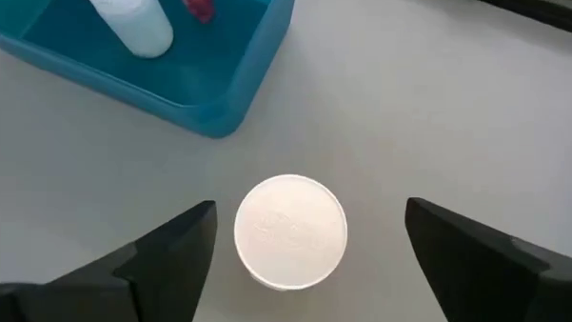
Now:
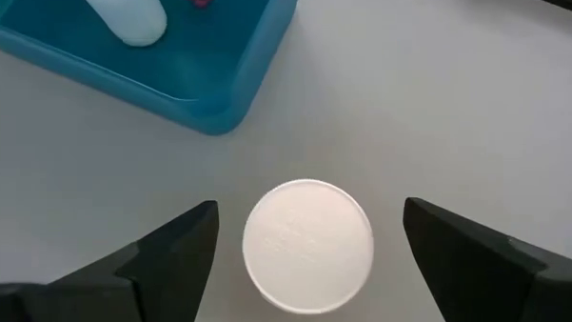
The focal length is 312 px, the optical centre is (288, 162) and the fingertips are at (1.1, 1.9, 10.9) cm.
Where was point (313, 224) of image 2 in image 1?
[295, 213]
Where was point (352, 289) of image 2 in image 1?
[328, 270]
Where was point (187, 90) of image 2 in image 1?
[189, 97]
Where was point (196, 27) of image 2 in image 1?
[199, 40]
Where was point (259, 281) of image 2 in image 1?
[248, 261]
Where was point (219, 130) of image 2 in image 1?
[219, 133]
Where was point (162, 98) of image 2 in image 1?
[166, 104]
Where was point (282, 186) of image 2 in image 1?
[268, 180]
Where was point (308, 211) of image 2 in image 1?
[291, 201]
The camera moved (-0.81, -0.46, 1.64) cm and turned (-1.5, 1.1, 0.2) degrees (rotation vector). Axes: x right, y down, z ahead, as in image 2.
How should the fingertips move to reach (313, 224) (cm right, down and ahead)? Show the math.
Same point in image 1: (295, 213)
Lens distortion: small
Corrected for the turn = (295, 213) rotated by (1.5, -1.1, -0.2) degrees = (289, 205)
Shift in x = 289 - 313 = -24 px
Pixels from centre = 289 - 288 = 1 px
Depth = (focal length * move right - pixels from centre * move ahead) / shift = (312 * (-0.81) - 1 * 1.64) / (-24) = (-252.72 - 1.64) / (-24) = -254.36 / (-24) = 10.6 cm
Right of the camera = (x - centre x) * depth / focal length = (313 - 288) * 10.6 / 312 = 0.8 cm
Down from the camera = (y - centre y) * depth / focal length = (224 - 162) * 10.6 / 312 = 2.1 cm
Offset = (right, down, depth) - fingertips = (0.8, 2.1, 10.6) - (1.1, 1.9, 10.9) = (-0.3, 0.2, -0.3) cm
Is that point where the fingertips would close? yes
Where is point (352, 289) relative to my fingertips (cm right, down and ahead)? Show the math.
Same point in image 1: (328, 270)
Lens distortion: small
Corrected for the turn = (328, 270) rotated by (1.5, -1.1, -0.2) degrees = (322, 261)
Shift in x = 322 - 352 = -30 px
Pixels from centre = 322 - 288 = 34 px
Depth = (focal length * move right - pixels from centre * move ahead) / shift = (312 * (-0.81) - 34 * 1.64) / (-30) = (-252.72 - 55.76) / (-30) = -308.48 / (-30) = 10.3 cm
Right of the camera = (x - centre x) * depth / focal length = (352 - 288) * 10.3 / 312 = 2.1 cm
Down from the camera = (y - centre y) * depth / focal length = (289 - 162) * 10.3 / 312 = 4.2 cm
Offset = (right, down, depth) - fingertips = (2.1, 4.2, 10.3) - (1.1, 1.9, 10.9) = (1.0, 2.3, -0.6) cm
Is that point where the fingertips would close? no
